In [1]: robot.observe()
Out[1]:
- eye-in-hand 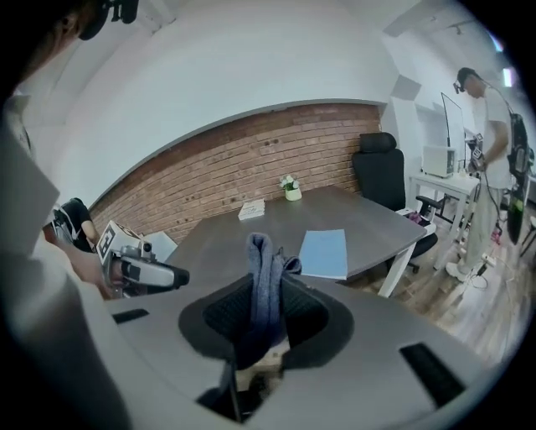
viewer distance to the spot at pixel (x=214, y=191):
988mm.
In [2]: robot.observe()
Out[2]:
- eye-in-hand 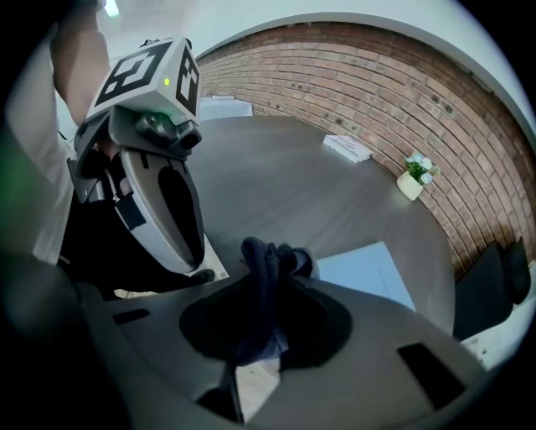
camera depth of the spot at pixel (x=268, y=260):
100mm.
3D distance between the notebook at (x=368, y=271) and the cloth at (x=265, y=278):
169mm.
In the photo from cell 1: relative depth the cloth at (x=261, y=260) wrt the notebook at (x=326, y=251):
-274mm.
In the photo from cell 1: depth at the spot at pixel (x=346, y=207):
605mm.
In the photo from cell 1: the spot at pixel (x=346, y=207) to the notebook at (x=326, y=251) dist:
359mm.
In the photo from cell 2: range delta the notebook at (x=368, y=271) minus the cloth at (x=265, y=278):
58mm.
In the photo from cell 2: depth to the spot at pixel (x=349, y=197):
268mm.
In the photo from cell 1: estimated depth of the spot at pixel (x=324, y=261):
345mm.
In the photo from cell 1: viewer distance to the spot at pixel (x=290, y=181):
826mm.
